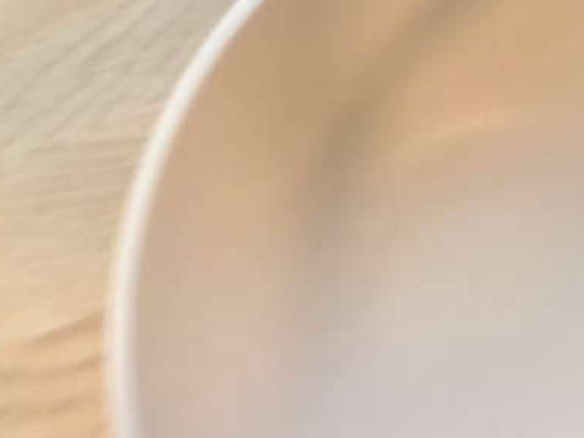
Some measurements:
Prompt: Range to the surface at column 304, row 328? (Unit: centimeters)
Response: 22.9

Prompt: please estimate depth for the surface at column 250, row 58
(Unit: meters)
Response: 0.189

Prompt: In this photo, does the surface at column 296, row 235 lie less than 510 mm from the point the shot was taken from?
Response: yes

